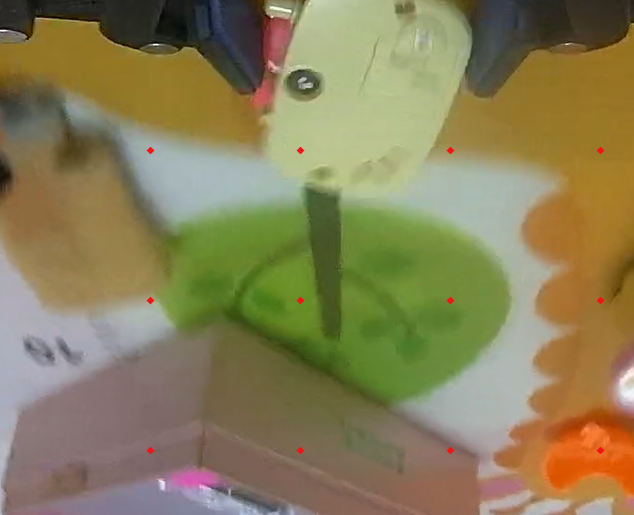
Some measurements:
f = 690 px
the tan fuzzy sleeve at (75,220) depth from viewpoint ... 22 cm
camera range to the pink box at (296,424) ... 29 cm
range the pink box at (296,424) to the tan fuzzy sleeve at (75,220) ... 13 cm
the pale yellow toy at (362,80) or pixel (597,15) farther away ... The pale yellow toy at (362,80)
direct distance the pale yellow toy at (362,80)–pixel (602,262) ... 14 cm
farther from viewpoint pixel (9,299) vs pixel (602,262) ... Pixel (9,299)
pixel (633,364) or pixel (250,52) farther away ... Pixel (633,364)
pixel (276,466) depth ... 27 cm
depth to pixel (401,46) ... 13 cm
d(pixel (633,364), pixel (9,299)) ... 25 cm
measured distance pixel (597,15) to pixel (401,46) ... 4 cm
